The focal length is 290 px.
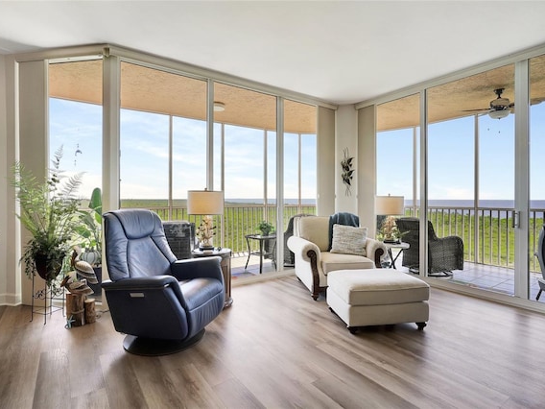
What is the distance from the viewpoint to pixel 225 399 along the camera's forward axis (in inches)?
66.3

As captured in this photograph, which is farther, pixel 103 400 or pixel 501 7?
pixel 501 7

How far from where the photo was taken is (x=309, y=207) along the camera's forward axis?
5.10m

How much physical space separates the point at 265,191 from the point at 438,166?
261 centimetres

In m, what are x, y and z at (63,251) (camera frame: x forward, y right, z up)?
(2.90, -2.07, -0.46)

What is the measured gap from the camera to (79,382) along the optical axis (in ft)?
6.12

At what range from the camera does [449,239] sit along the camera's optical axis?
13.0 feet

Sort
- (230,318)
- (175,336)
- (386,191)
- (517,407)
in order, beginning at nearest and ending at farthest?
(517,407) < (175,336) < (230,318) < (386,191)

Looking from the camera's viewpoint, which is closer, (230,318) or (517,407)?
(517,407)

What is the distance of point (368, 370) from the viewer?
196 centimetres

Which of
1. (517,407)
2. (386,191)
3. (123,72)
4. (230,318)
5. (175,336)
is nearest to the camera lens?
(517,407)

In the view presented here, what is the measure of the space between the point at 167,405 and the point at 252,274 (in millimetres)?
2709

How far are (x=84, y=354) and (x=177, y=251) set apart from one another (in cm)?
142

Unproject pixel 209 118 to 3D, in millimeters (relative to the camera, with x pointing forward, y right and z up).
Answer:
(3901, -844, 1160)

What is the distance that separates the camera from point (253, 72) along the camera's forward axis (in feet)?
12.6

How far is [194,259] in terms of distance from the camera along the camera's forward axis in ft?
9.27

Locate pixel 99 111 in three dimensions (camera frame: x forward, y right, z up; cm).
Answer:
(334, -198, 106)

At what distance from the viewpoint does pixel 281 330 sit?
260cm

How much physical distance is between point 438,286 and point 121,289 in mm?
3864

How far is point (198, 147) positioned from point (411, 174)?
325 centimetres

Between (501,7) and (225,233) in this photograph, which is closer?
(501,7)

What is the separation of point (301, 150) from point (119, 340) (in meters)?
3.74

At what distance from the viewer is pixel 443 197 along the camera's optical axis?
13.4 ft
